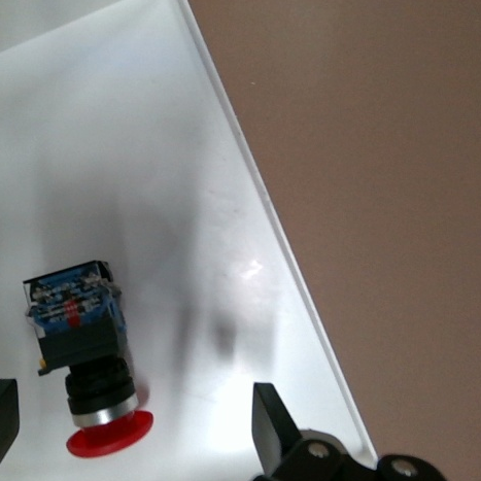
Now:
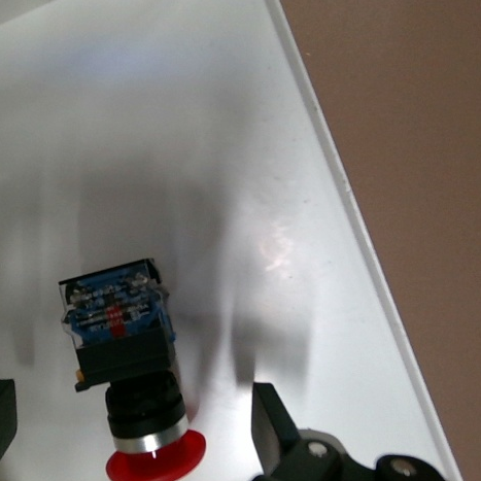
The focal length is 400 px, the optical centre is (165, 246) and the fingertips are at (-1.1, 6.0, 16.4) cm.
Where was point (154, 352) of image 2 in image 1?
[105, 338]
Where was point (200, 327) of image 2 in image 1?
[149, 319]
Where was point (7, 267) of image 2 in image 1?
out of view
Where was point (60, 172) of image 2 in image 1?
[29, 185]
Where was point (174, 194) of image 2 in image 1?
[125, 204]
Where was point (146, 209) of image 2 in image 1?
[101, 219]
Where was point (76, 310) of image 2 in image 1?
[38, 305]
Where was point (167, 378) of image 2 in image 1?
[118, 362]
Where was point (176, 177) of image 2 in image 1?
[127, 190]
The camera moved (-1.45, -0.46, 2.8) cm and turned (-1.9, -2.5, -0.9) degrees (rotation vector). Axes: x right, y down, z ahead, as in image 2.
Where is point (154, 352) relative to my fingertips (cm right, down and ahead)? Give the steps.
In image 1: (105, 338)
Lens distortion: small
With the camera's turn undone = (105, 338) rotated by (1.9, 2.5, 0.9) degrees = (122, 323)
Shift in x = 122 - 154 = -32 px
Pixels from centre = 122 - 165 = -43 px
Depth = (focal length * move right - pixels from centre * move ahead) / shift = (400 * (-1.45) - (-43) * 2.8) / (-32) = (-580 - (-120.4)) / (-32) = -459.6 / (-32) = 14.4 cm
Right of the camera = (x - centre x) * depth / focal length = (154 - 165) * 14.4 / 400 = -0.4 cm
Down from the camera = (y - centre y) * depth / focal length = (352 - 246) * 14.4 / 400 = 3.8 cm
Offset = (right, down, depth) - fingertips = (-0.4, 3.8, 14.4) - (-1.1, 6.0, 16.4) = (0.7, -2.2, -2.0) cm
Between the fingers? no
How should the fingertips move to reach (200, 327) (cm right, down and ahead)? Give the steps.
In image 1: (149, 319)
Lens distortion: small
With the camera's turn undone = (149, 319) rotated by (1.9, 2.5, 0.9) degrees = (165, 305)
Shift in x = 165 - 200 = -35 px
Pixels from centre = 165 - 165 = 0 px
Depth = (focal length * move right - pixels from centre * move ahead) / shift = (400 * (-1.45) - 0 * 2.8) / (-35) = (-580 - 0) / (-35) = -580 / (-35) = 16.6 cm
Right of the camera = (x - centre x) * depth / focal length = (200 - 165) * 16.6 / 400 = 1.5 cm
Down from the camera = (y - centre y) * depth / focal length = (327 - 246) * 16.6 / 400 = 3.4 cm
Offset = (right, down, depth) - fingertips = (1.5, 3.4, 16.6) - (-1.1, 6.0, 16.4) = (2.6, -2.6, 0.2) cm
Between the fingers? no
